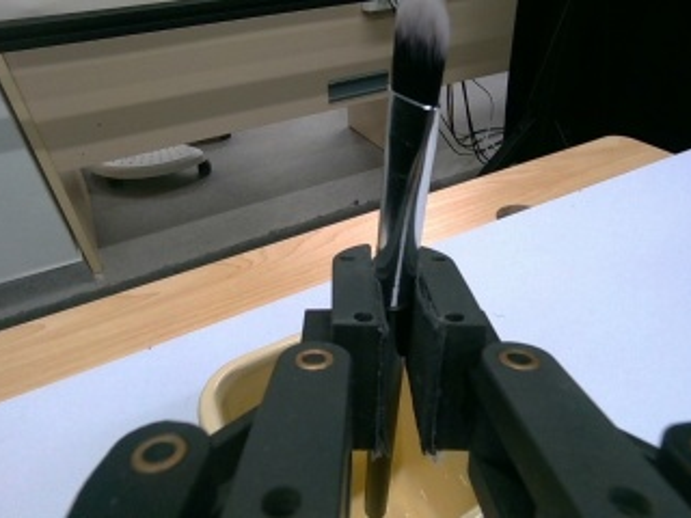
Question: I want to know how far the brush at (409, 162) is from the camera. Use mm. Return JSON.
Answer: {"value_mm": 86}

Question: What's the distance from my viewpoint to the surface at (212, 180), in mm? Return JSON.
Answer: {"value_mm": 1806}

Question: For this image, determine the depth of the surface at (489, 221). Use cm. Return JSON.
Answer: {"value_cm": 45.1}

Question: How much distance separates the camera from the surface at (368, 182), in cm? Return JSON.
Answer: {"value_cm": 174.7}

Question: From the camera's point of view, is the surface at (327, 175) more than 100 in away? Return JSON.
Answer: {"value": false}

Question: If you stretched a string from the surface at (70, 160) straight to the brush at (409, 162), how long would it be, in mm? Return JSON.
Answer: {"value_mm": 1351}

